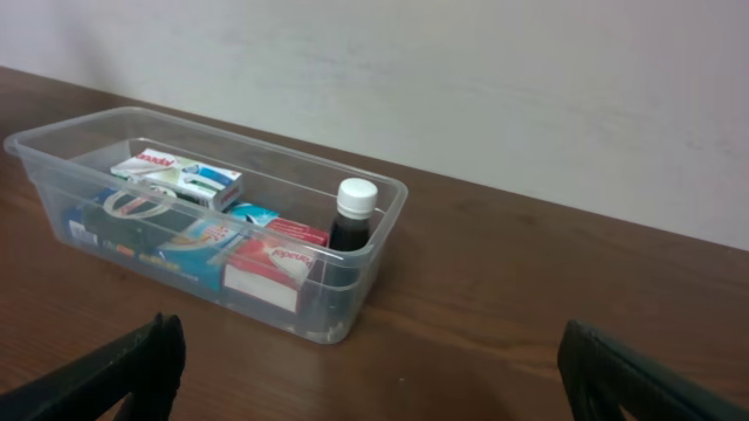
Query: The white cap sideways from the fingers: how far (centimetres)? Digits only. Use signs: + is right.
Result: -1.1
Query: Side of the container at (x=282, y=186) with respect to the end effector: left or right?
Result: left
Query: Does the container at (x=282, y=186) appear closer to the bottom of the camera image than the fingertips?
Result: No
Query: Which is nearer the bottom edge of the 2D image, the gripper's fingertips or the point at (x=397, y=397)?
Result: The point at (x=397, y=397)
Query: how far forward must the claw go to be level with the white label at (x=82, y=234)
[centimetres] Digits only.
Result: 22.0
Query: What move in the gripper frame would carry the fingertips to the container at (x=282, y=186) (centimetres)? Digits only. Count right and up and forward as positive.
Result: (-9.0, -6.6, 28.3)
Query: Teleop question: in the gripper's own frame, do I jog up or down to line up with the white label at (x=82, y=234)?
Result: down
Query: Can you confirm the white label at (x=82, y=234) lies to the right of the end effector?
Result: No
